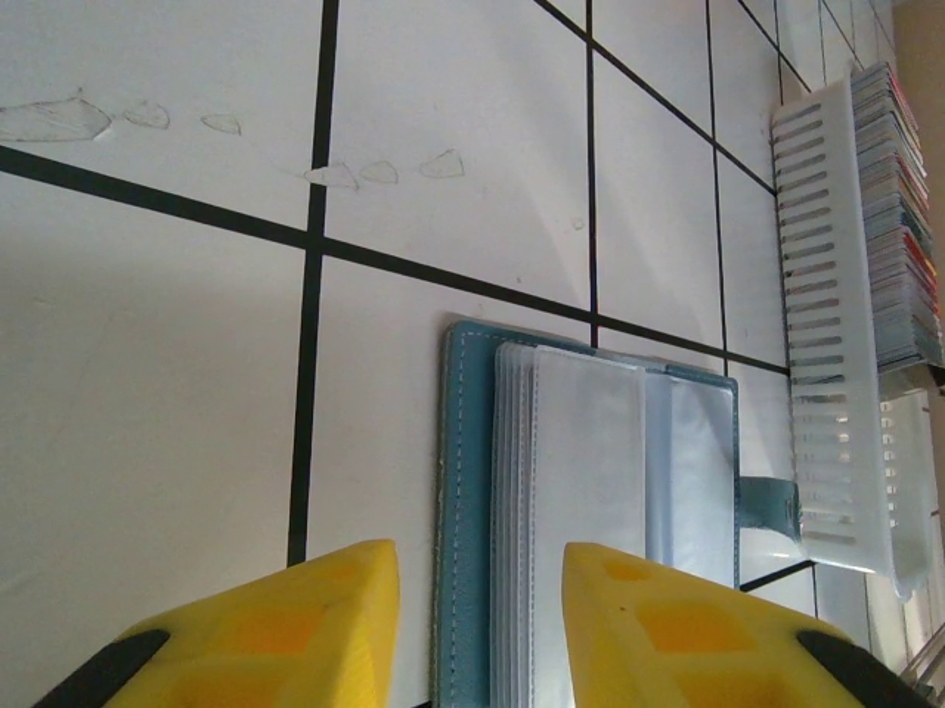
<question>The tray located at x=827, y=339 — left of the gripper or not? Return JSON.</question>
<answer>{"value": false}</answer>
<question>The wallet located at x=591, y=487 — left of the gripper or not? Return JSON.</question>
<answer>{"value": false}</answer>
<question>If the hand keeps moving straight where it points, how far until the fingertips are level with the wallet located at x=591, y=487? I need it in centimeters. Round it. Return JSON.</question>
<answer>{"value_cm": 6}</answer>
